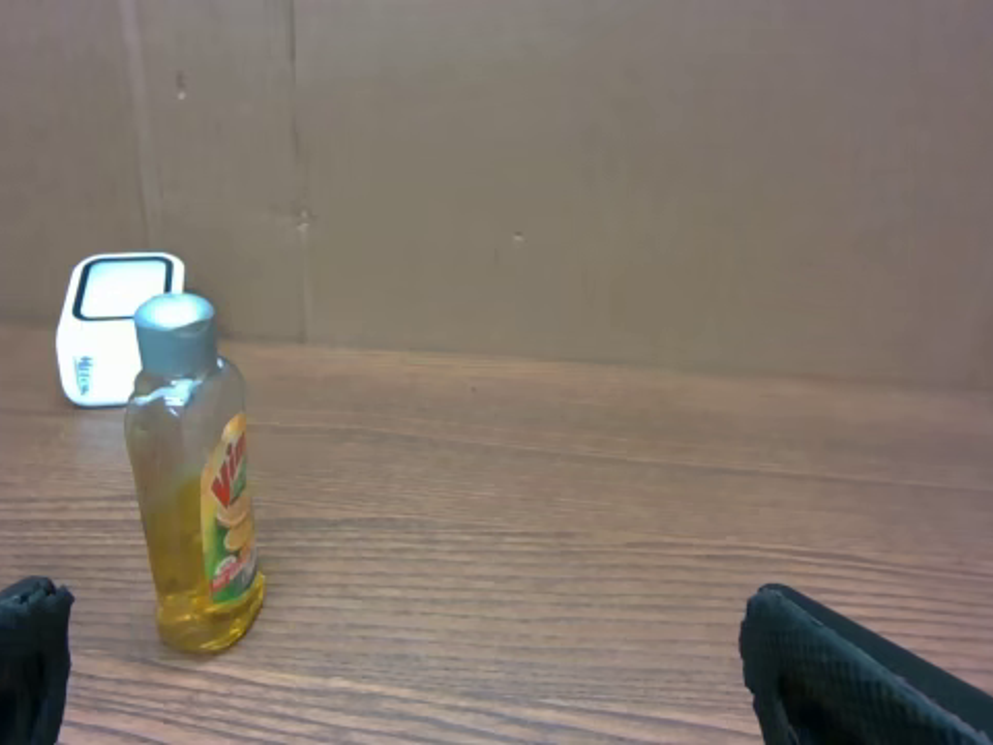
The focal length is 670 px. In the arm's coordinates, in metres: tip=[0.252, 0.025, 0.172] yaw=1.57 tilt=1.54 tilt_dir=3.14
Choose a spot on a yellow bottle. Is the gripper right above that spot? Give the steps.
Yellow bottle: at (187, 441)
Where the gripper would land: below the image
Gap right in the image: about -0.095 m
Gap up in the image: about 0.164 m
Image right, in the arm's axes = (cos(yaw), sin(yaw)) = (cos(1.57), sin(1.57)) = (0.001, 1.000)
Image up, in the arm's axes = (-sin(yaw), cos(yaw)) = (-1.000, 0.001)
Move = gap right * image right + gap up * image up = -0.095 * (0.001, 1.000) + 0.164 * (-1.000, 0.001) = (-0.164, -0.095) m
Target = tip + move = (0.252, 0.025) + (-0.164, -0.095) = (0.088, -0.070) m
Length of the move = sqrt((-0.164)^2 + (-0.095)^2) = 0.190 m
Lined up (within 0.02 m)? 0.190 >= 0.02, so no
